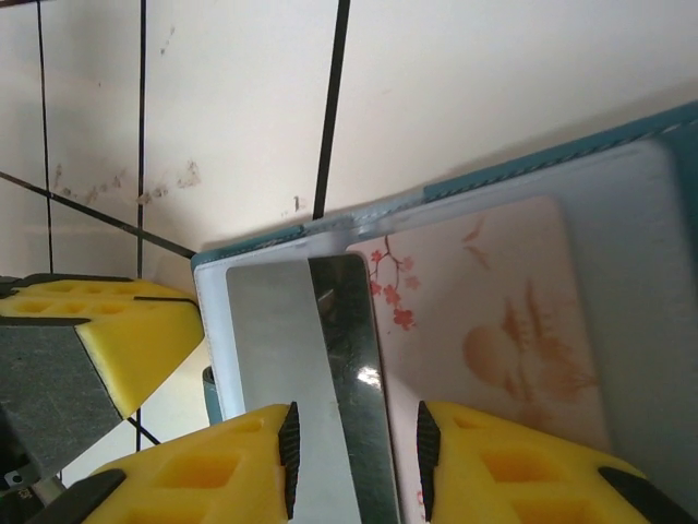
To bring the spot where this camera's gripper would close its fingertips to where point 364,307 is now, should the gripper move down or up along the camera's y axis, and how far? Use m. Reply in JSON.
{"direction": "up", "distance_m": 0.024}

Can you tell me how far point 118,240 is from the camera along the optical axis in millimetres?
203

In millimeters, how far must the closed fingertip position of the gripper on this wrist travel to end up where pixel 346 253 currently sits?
41

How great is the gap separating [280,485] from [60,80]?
0.769 ft

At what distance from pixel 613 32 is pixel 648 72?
10 mm

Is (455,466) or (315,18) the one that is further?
(315,18)

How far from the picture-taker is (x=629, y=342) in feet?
0.239

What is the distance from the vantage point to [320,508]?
126 mm

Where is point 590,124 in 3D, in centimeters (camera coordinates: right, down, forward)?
(4.8, -2.8, 8.4)

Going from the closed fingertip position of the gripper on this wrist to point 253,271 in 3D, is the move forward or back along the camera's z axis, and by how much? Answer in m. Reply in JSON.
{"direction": "forward", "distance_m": 0.038}

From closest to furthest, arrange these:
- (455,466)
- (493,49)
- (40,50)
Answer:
(455,466) → (493,49) → (40,50)

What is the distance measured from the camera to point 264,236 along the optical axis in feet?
0.462

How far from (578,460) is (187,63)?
0.166 meters

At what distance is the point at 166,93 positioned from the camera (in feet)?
0.542

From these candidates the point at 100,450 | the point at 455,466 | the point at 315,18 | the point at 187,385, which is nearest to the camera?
the point at 455,466

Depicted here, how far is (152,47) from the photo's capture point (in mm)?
167

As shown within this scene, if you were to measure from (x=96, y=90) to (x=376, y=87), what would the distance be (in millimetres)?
154

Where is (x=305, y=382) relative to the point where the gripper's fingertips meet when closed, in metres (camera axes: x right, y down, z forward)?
(-0.014, -0.001, 0.030)

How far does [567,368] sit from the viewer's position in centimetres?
7.9

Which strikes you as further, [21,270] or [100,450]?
[21,270]

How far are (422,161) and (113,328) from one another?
10.7 centimetres

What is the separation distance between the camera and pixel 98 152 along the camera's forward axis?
203 mm

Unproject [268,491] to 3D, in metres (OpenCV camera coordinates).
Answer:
(-0.013, 0.037, 0.071)

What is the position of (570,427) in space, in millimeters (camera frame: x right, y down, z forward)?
(42, 30, 80)

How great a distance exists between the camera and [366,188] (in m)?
0.117

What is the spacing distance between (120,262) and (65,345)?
8.2cm

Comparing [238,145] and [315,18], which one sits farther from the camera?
[238,145]
